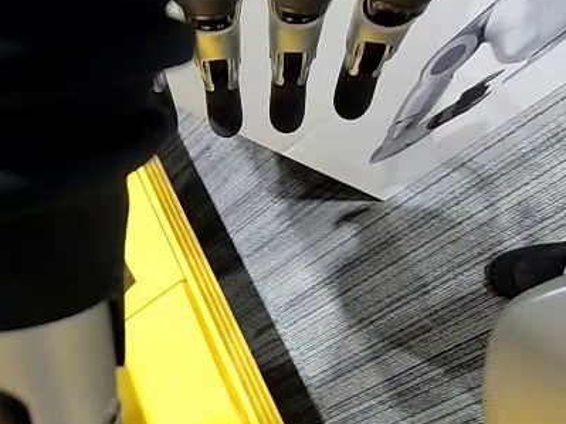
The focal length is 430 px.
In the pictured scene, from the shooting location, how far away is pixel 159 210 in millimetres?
514

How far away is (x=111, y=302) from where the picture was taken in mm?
61

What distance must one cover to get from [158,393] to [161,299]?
103mm

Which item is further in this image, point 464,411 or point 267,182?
point 267,182

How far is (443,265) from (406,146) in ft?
0.651

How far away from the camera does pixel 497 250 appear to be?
0.525 m

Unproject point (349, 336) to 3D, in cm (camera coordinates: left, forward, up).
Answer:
(-9.2, 60.7, -17.4)

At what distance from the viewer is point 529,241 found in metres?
0.510

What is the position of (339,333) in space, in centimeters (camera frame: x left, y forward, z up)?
(-7.9, 61.4, -17.2)

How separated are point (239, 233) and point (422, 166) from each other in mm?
311

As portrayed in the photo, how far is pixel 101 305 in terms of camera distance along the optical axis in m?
0.059

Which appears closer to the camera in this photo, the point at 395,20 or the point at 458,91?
the point at 395,20

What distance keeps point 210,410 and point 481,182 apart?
41.2 cm

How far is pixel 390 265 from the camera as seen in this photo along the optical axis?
0.582 metres

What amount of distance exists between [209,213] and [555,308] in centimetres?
64.6

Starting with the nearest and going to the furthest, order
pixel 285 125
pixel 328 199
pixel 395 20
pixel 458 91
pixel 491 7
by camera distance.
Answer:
pixel 395 20 < pixel 285 125 < pixel 491 7 < pixel 458 91 < pixel 328 199

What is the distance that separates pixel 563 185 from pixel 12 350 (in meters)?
0.568

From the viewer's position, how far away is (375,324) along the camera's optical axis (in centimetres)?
59.2

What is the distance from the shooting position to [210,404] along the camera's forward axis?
45.6 cm

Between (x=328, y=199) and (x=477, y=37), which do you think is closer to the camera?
(x=477, y=37)

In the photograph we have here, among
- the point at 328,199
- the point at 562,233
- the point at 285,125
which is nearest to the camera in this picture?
the point at 285,125

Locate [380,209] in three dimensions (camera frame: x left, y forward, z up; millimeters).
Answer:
(-133, 591, 4)

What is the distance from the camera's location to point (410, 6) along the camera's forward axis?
9.5 centimetres
